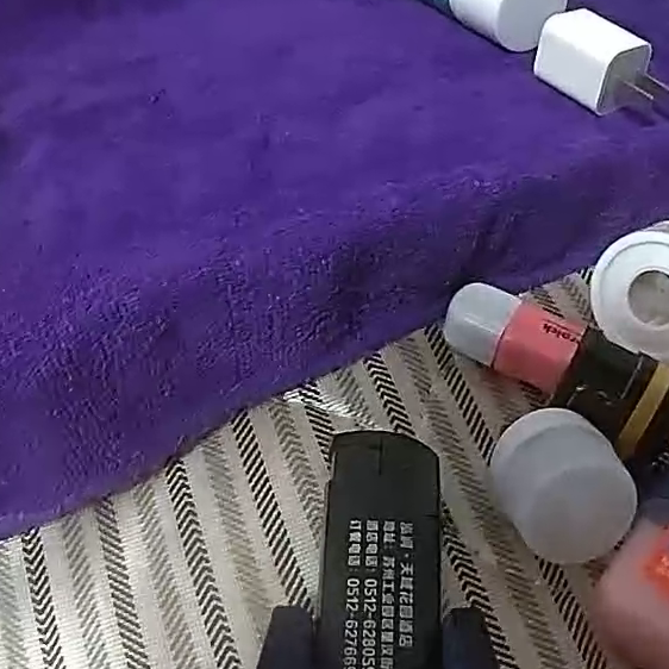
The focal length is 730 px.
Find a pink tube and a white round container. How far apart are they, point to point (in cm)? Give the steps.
Pink tube: pixel (524, 333), depth ~ 15.3 cm
White round container: pixel (667, 286), depth ~ 14.2 cm
Difference in the image plane ~ 3.1 cm
Depth difference = 15.3 - 14.2 = 1.1 cm
Distance = sqrt(difference in the image plane**2 + depth difference**2) = sqrt(3.1**2 + 1.1**2) = 3.3 cm
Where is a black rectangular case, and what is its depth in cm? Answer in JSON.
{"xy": [381, 607], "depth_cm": 12.1}
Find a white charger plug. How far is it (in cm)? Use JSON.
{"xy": [589, 66], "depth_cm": 20.4}
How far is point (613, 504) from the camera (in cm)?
12.4
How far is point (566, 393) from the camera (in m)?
0.140
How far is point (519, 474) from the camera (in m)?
0.127
